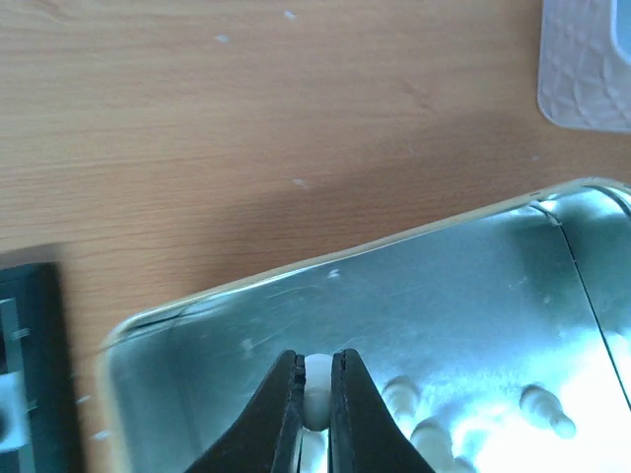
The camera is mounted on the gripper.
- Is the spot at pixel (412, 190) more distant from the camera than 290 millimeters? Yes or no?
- No
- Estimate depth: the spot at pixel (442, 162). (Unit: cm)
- 17.8 centimeters
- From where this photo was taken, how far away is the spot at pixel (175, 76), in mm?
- 193 millimeters
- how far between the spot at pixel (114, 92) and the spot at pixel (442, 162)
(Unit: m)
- 0.166 meters
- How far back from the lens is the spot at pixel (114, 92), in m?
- 0.195 meters
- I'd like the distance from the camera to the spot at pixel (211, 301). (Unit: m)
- 0.175 meters
